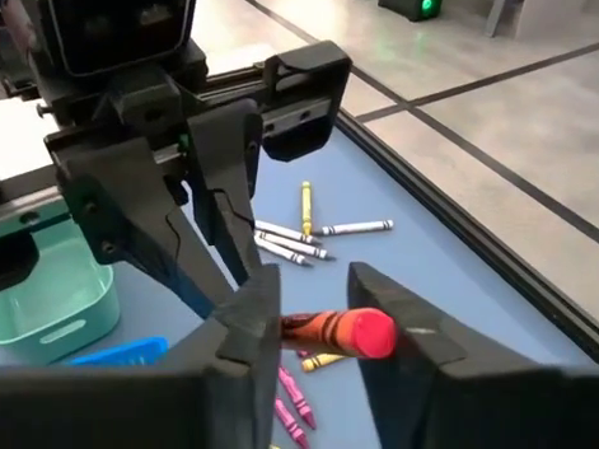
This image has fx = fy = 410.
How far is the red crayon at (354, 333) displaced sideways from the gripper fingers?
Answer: right by 0.004 m
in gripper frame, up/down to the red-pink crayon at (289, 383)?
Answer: down by 0.181 m
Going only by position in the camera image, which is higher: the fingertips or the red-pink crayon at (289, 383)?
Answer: the fingertips
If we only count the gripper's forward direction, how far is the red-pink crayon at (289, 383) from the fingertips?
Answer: 0.165 m
